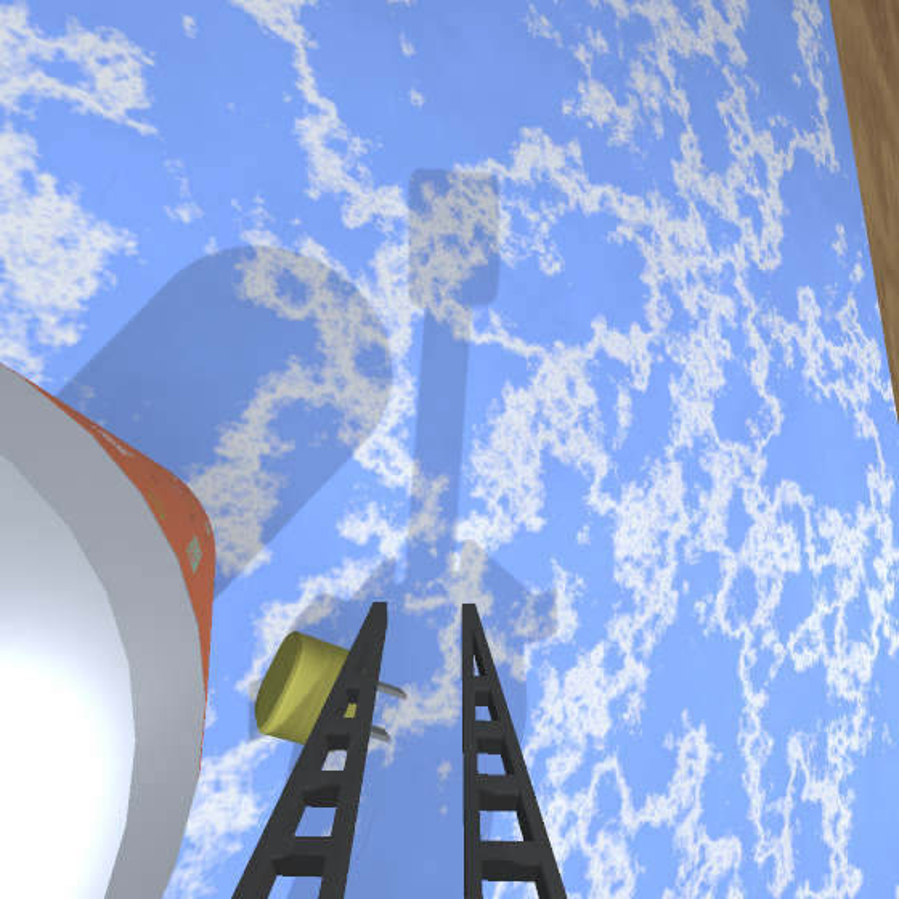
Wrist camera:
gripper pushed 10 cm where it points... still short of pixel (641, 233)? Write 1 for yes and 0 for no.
1
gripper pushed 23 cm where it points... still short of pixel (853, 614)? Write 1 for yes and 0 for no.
0
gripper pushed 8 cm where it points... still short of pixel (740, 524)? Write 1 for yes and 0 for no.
1
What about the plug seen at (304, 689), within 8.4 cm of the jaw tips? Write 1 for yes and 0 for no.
1
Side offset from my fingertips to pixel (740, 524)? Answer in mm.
173 mm right
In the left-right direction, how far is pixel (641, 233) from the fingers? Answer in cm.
11.0 cm right
